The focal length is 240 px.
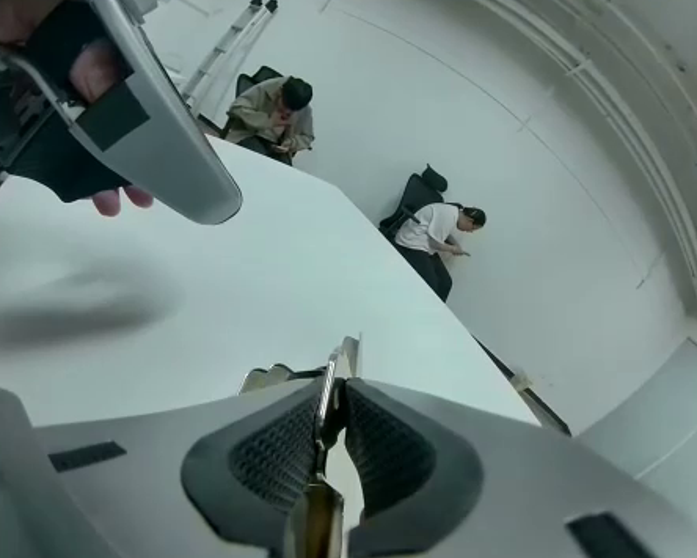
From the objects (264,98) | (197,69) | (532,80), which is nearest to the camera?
(264,98)

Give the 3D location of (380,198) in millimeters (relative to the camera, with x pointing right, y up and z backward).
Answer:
(343, 840, -2392)

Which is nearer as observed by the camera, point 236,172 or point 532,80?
point 236,172

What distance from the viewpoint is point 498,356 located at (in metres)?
2.688

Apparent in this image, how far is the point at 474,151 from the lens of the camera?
196.1cm

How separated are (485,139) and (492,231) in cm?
92.9

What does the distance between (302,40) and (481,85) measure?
78.61 inches

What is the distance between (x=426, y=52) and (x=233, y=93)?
7.618ft

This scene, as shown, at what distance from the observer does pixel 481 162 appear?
6.508ft

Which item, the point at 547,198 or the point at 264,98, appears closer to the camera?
the point at 264,98

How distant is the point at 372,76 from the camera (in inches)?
74.96

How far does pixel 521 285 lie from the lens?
2301 millimetres

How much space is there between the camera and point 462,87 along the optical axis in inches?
68.65

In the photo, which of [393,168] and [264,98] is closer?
[264,98]

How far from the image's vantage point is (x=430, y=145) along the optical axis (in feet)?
6.728

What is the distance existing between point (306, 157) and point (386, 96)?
1077 mm

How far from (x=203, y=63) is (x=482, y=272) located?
4.208 m

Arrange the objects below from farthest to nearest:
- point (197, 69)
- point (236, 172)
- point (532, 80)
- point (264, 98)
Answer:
point (197, 69), point (532, 80), point (264, 98), point (236, 172)

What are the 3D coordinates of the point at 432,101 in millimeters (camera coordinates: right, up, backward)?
(834, 1706, -1874)

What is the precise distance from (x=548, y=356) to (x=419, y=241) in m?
2.459

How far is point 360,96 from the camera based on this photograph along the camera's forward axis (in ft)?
6.628

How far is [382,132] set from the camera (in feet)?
6.956

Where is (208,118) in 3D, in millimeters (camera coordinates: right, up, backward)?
(-1877, 2113, -2451)
